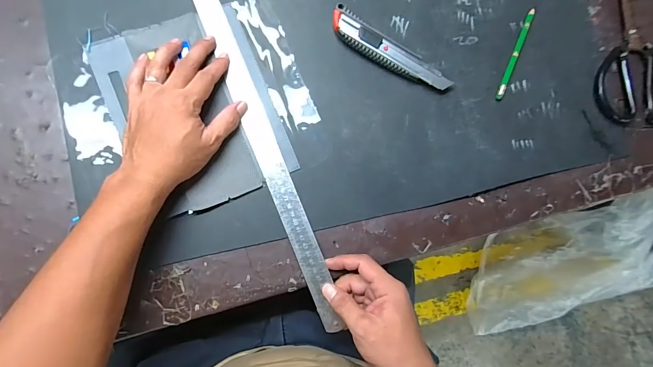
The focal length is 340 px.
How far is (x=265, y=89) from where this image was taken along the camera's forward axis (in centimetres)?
41.0

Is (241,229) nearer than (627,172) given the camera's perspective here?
Yes

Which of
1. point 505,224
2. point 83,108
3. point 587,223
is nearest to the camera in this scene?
point 83,108

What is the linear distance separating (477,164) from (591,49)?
9.56 inches

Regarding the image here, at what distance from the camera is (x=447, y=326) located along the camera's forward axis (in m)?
1.205

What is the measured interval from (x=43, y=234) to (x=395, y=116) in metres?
0.417

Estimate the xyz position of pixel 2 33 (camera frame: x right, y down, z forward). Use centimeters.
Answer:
(-36.0, -16.6, 38.2)

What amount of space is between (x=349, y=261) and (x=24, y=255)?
0.346 metres

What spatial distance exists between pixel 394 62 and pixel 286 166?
183 millimetres

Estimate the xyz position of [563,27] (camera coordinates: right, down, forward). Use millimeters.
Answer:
(322, -211, 470)

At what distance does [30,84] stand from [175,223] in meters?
0.221

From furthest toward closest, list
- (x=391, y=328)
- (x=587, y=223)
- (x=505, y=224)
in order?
1. (x=587, y=223)
2. (x=505, y=224)
3. (x=391, y=328)

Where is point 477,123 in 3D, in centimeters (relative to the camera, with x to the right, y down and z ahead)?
(19.1, -7.6, 43.5)

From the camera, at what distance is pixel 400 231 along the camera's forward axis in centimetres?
41.4

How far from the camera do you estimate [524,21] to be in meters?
0.462

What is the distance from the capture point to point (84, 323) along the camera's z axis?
27.6cm

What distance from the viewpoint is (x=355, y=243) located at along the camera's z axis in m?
0.404

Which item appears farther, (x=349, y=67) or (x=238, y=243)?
(x=349, y=67)

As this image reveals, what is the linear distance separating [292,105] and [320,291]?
0.725 feet

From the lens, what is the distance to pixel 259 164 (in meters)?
0.397

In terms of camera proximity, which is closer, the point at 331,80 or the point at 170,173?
the point at 170,173

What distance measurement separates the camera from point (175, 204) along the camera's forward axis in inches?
15.08

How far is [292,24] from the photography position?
1.405 feet
